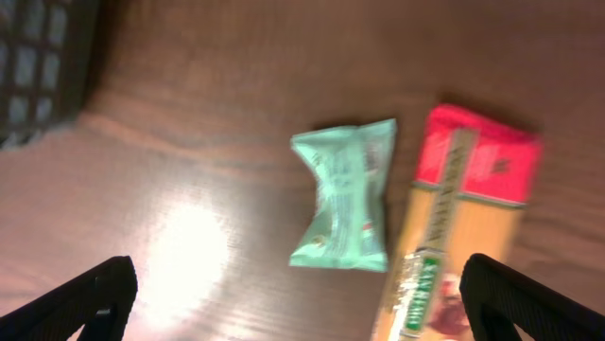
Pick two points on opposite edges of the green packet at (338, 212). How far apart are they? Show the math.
Actual size ~ 12.2 cm
Endpoints: (335, 267), (344, 125)
Size in the image = sqrt((344 - 335)**2 + (267 - 125)**2) = 142 px
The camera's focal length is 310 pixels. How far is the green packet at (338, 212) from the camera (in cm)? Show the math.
Distance from the camera = focal length * actual size / size in the image = 310 * 12.2 / 142 = 26.6 cm
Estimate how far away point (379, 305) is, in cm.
29.6
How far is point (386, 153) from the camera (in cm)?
25.6
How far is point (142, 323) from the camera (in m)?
0.33
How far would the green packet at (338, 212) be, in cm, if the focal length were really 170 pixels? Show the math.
Distance from the camera = focal length * actual size / size in the image = 170 * 12.2 / 142 = 14.6 cm
